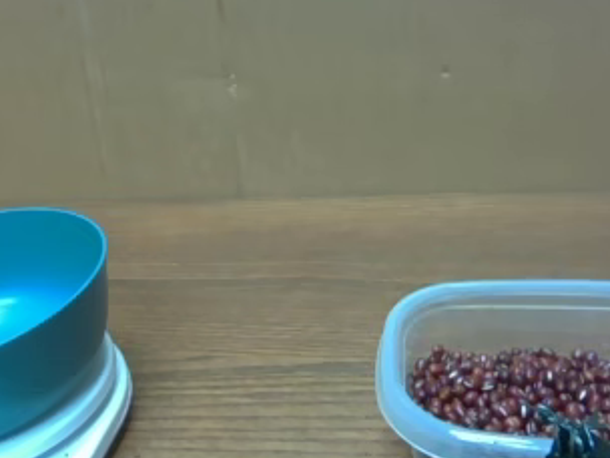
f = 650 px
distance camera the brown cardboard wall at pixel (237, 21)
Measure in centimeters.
approx. 57.9 centimeters
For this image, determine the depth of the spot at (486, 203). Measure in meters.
approx. 0.600 meters
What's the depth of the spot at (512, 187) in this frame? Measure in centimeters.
approx. 61.5 centimeters
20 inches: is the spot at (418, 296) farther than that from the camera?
no
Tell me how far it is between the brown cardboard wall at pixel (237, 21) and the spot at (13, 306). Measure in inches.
approx. 12.7 inches
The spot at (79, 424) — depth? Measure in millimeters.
approx. 327 millimeters
